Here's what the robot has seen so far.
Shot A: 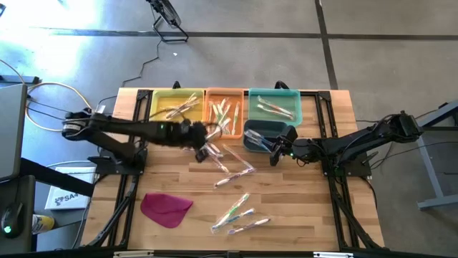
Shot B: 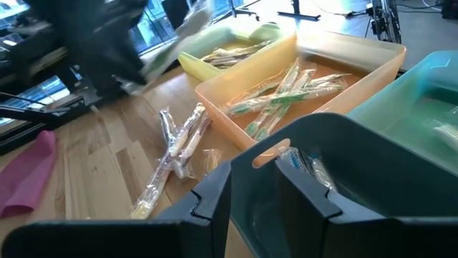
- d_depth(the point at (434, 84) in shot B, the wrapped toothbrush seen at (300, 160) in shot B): 8.2 centimetres
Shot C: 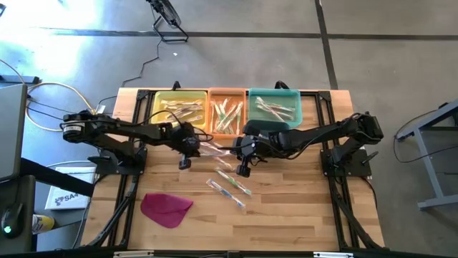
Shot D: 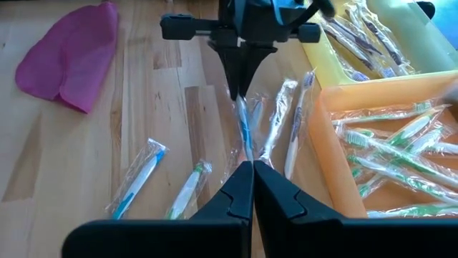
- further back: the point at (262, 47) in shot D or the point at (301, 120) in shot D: the point at (301, 120) in shot D
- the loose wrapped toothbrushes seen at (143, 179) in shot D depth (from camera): 27.6 centimetres
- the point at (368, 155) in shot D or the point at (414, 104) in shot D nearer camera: the point at (368, 155) in shot D
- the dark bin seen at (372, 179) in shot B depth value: 21.9 centimetres
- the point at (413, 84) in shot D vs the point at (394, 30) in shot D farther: the point at (394, 30) in shot D
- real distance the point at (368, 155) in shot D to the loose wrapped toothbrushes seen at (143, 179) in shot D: 28.0 centimetres
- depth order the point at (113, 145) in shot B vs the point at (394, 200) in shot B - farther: the point at (113, 145) in shot B
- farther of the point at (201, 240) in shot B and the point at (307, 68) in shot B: the point at (307, 68) in shot B
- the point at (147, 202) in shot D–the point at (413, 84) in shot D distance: 37.2 centimetres
